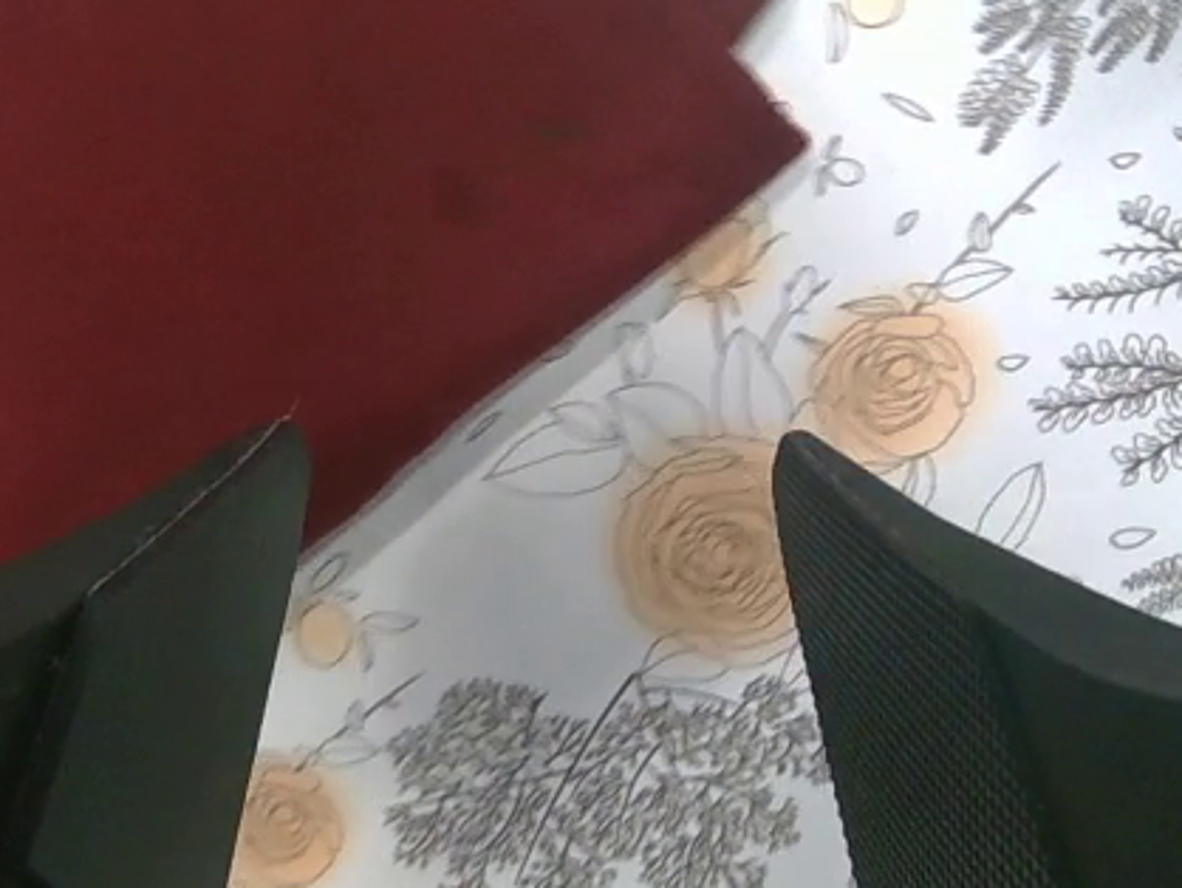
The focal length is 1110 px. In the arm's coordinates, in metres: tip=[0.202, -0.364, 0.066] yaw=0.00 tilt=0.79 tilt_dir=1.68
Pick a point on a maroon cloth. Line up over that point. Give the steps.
Maroon cloth: pixel (162, 72)
Where the gripper would land: (564, 395)
Offset right in the image ≈ -0.063 m
Offset up in the image ≈ 0.055 m
Image right, in the arm's axes = (cos(yaw), sin(yaw)) = (cos(0.00), sin(0.00)) = (1.000, 0.000)
Image up, in the arm's axes = (-sin(yaw), cos(yaw)) = (0.000, 1.000)
Move = offset right × image right + offset up × image up = -0.063 × (1.000, 0.000) + 0.055 × (0.000, 1.000) = (-0.063, 0.055) m
New position = tip + move = (0.202, -0.364) + (-0.063, 0.055) = (0.139, -0.309) m
Length of the move = √((-0.063)² + 0.055²) = 0.084 m
Already lined up (within 0.02 m)? 0.084 ≥ 0.02, so no
